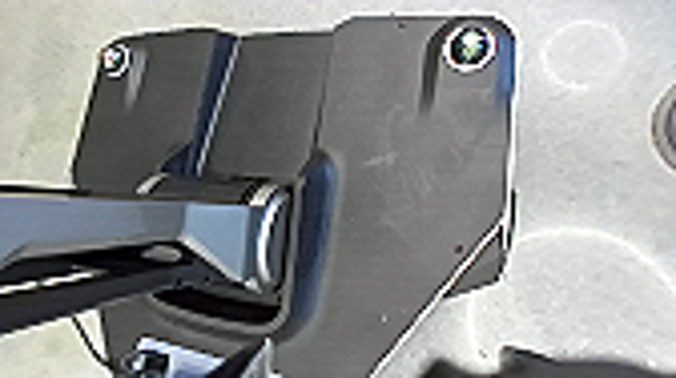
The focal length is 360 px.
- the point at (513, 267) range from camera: 64 cm.
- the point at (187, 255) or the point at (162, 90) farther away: The point at (162, 90).
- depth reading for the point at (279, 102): 53 cm.
